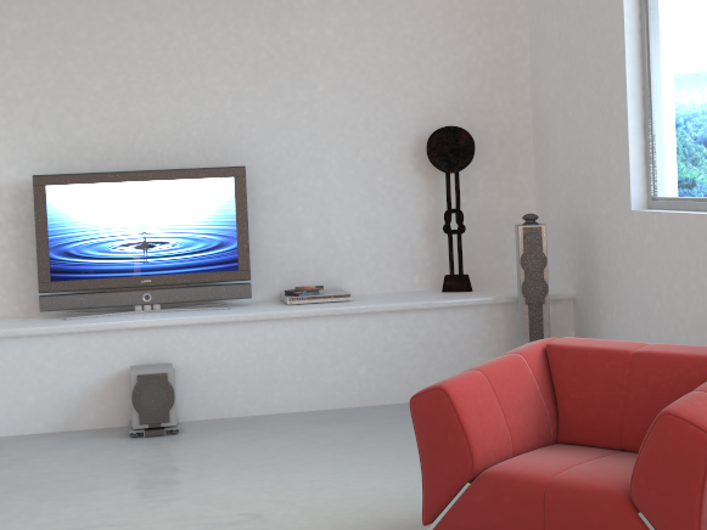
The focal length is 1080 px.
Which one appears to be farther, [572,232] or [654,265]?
[572,232]

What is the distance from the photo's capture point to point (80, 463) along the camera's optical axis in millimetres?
5785

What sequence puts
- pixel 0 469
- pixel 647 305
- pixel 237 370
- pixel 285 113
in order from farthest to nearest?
pixel 285 113 > pixel 237 370 > pixel 647 305 > pixel 0 469

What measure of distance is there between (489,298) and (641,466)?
3482 millimetres

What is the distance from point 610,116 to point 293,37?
2.21 meters

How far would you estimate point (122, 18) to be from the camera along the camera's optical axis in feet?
23.1

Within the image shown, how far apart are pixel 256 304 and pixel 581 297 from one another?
83.3 inches

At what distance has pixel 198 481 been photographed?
5.35 meters

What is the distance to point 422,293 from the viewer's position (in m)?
7.37

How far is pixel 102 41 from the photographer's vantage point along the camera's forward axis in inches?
276

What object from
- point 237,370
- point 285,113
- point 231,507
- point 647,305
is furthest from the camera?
point 285,113

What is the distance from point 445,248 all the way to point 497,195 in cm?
53

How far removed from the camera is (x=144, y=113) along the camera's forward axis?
7107 millimetres

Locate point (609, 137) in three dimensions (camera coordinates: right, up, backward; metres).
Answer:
(1.52, 0.76, -6.45)

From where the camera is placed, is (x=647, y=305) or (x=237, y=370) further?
(x=237, y=370)

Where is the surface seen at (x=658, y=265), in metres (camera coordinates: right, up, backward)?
(1.67, 0.00, -5.96)

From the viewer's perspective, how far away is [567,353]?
14.6ft

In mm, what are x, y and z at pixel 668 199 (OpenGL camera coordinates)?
(1747, 364, -6031)

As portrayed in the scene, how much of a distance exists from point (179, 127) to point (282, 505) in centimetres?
312

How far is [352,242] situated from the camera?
24.4 ft

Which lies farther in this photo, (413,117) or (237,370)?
(413,117)

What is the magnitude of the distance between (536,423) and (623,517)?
30.0 inches

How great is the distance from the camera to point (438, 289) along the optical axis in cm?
756
